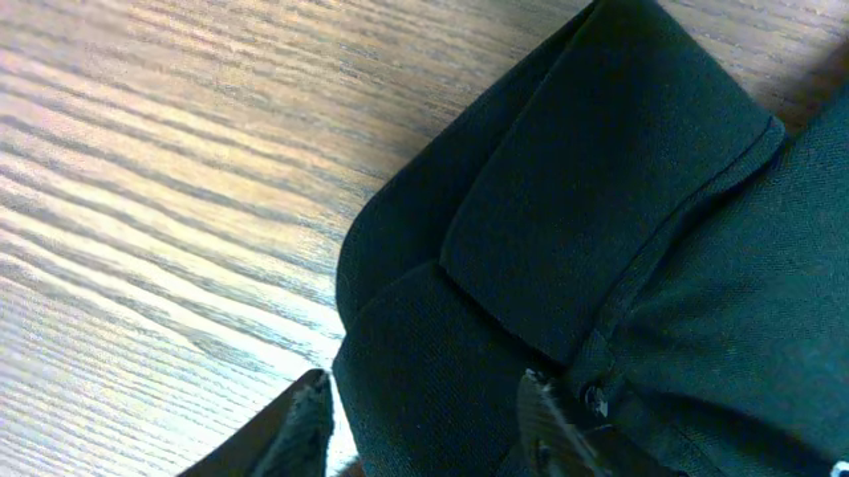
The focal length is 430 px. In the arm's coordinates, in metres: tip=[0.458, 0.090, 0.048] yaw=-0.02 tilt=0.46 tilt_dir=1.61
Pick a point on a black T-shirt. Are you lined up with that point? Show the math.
Black T-shirt: pixel (583, 227)
Going straight down, the gripper lands at: (426, 359)
Gap right in the picture ≈ 0.044 m
Gap up in the picture ≈ 0.037 m
Picture right, in the arm's axes = (cos(yaw), sin(yaw)) = (cos(-0.02), sin(-0.02)) = (1.000, -0.020)
Picture up, in the arm's axes = (-sin(yaw), cos(yaw)) = (0.020, 1.000)
Move = gap right * picture right + gap up * picture up = 0.044 * (1.000, -0.020) + 0.037 * (0.020, 1.000) = (0.045, 0.036) m
Target = tip + move = (0.458, 0.090) + (0.045, 0.036) = (0.503, 0.126) m
Distance to move = sqrt(0.045^2 + 0.036^2) = 0.058 m
Lined up (within 0.02 m)? 0.058 >= 0.02, so no
